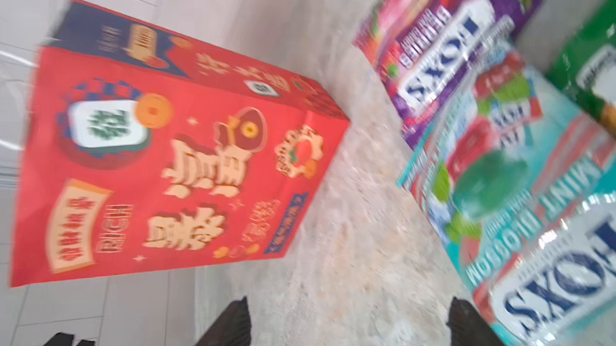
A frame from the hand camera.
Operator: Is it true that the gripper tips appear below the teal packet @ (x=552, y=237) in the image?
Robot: Yes.
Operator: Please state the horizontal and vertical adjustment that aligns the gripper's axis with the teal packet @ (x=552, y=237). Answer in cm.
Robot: To line the gripper up with the teal packet @ (x=552, y=237) in its own frame, it should move 9.3 centimeters right and 2.3 centimeters down.
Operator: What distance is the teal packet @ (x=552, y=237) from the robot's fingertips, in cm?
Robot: The teal packet @ (x=552, y=237) sits 10.9 centimeters from the gripper's fingertips.
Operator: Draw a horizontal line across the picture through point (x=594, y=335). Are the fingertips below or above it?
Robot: The fingertips appear above point (x=594, y=335) in the picture.
